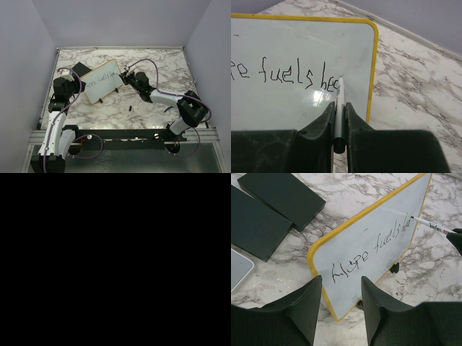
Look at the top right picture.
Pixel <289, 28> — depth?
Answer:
19.5 centimeters
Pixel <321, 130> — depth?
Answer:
7.8 centimeters
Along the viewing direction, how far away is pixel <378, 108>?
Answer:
32.4 centimeters
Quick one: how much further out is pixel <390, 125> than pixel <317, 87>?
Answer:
8.0 centimeters
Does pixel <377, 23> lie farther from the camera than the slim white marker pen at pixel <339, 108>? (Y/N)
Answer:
Y
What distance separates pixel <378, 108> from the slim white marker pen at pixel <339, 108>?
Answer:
20.8 centimeters
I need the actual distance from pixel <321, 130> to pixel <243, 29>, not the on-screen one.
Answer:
20.6 centimeters
